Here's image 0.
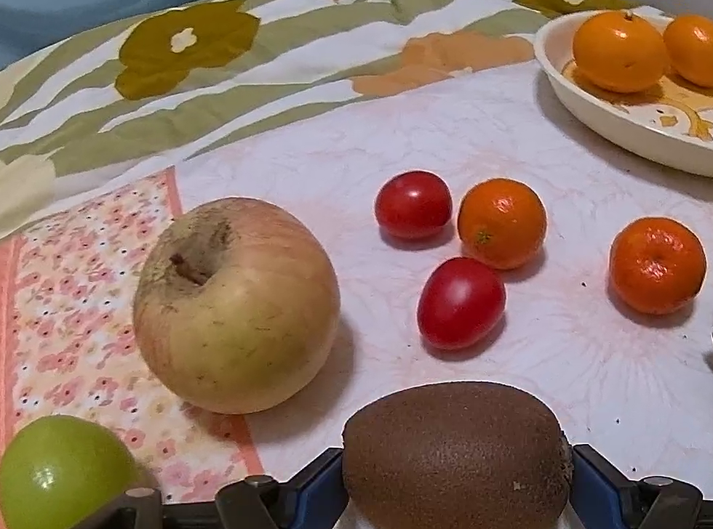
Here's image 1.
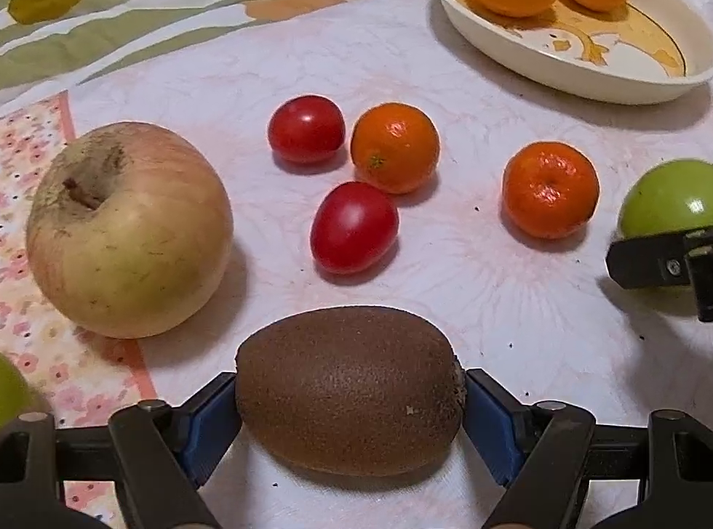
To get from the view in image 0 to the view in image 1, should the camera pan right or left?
right
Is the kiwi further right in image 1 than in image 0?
no
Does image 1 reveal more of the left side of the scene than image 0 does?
no
